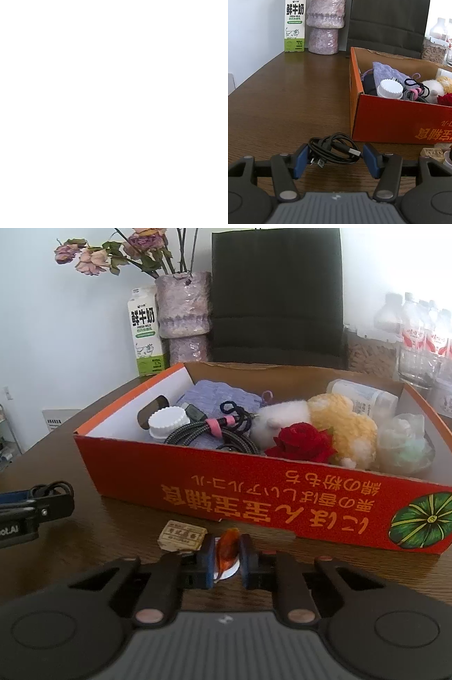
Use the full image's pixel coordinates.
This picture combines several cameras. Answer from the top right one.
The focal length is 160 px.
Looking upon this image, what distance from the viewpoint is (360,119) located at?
0.191m

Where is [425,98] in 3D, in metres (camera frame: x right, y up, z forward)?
(0.159, 0.024, 0.275)

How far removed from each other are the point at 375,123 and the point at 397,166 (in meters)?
0.108

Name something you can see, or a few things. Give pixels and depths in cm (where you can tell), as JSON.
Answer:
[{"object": "purple vase", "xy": [326, 20], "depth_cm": 45.4}, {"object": "coiled black USB cable", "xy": [334, 148]}, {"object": "black paper bag", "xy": [389, 9], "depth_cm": 43.0}, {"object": "table", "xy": [285, 99], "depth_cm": 28.5}, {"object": "milk carton", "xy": [294, 23], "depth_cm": 48.5}]

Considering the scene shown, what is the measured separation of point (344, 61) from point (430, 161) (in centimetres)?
44.3

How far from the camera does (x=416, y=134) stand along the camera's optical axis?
7.98 inches

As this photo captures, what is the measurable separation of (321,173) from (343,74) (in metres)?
0.279

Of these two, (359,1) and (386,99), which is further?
(359,1)

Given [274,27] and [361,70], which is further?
[274,27]

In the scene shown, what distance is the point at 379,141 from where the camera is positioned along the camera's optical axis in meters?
0.213

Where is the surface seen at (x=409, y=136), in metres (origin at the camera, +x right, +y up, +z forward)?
(0.093, -0.034, 0.205)

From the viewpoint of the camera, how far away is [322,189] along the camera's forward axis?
15.6 centimetres

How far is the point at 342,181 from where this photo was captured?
0.545 feet

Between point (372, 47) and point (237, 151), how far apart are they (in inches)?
18.97

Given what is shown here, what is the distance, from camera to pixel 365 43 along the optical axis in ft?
1.638

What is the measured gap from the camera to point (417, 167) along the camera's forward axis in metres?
0.087

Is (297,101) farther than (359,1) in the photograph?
No

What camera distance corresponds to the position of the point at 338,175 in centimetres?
17.3
